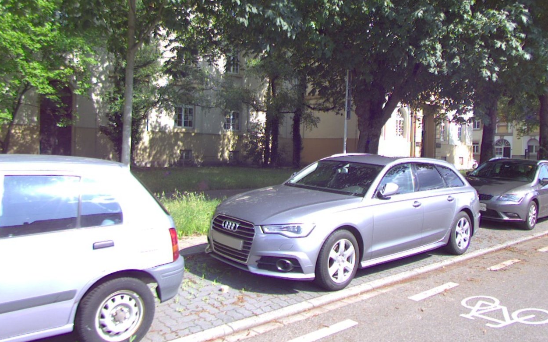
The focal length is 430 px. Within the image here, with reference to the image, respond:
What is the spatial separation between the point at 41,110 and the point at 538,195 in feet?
77.2

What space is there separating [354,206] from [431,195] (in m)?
1.65

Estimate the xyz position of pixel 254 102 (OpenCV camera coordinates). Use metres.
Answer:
(-1.26, -4.25, 27.62)

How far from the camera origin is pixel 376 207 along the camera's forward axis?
531 cm

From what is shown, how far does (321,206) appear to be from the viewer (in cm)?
486

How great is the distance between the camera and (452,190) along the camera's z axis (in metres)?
6.47

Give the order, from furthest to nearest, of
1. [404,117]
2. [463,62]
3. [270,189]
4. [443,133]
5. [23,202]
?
[443,133] > [404,117] > [463,62] > [270,189] > [23,202]

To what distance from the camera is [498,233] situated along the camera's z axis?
858 cm

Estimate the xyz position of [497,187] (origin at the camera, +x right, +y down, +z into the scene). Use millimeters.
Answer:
(4702, 332, 9231)

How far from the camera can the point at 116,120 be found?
74.4 feet

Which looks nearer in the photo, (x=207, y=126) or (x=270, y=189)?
(x=270, y=189)

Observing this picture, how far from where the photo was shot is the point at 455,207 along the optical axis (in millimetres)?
6456

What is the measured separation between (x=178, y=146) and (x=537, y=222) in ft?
74.6

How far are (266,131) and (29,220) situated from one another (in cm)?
2634

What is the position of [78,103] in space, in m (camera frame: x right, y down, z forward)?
(-11.14, -3.70, 24.46)

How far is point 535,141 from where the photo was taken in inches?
2065

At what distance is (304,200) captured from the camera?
507 centimetres

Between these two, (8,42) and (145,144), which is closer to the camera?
(8,42)

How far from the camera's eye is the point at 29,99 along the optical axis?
74.5 feet

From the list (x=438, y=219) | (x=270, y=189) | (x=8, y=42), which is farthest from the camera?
(x=8, y=42)

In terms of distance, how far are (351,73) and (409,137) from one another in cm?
2646

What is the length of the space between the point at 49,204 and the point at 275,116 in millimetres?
24208

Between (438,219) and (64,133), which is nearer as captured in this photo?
(438,219)
